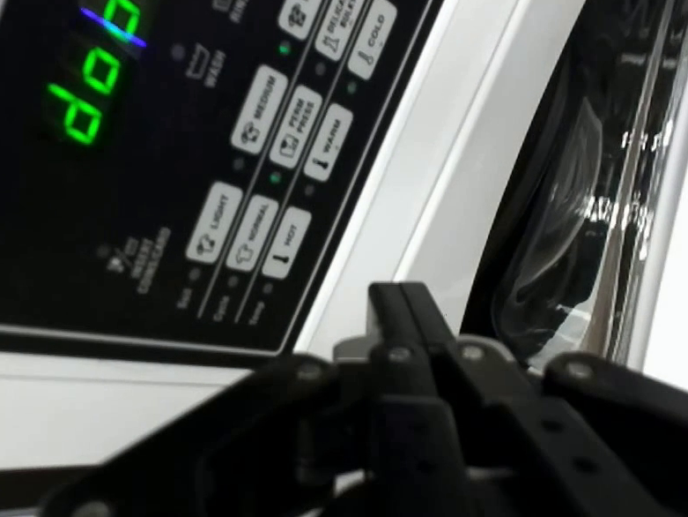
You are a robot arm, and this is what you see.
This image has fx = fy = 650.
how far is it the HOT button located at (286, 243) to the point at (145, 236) Somewhere around 52 mm.
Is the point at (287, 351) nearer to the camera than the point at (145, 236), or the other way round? The point at (145, 236) is nearer.
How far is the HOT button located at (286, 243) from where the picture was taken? Close to 208 mm.
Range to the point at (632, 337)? The point at (632, 337) sits about 318 mm away.
